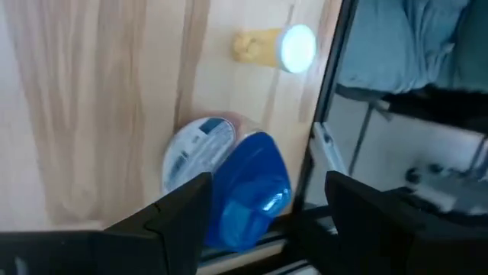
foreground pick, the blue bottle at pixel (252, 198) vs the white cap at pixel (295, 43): The blue bottle
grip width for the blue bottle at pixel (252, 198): 3.6 cm
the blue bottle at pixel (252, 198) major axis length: 5.7 cm
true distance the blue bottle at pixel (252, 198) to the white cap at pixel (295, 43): 8.6 cm
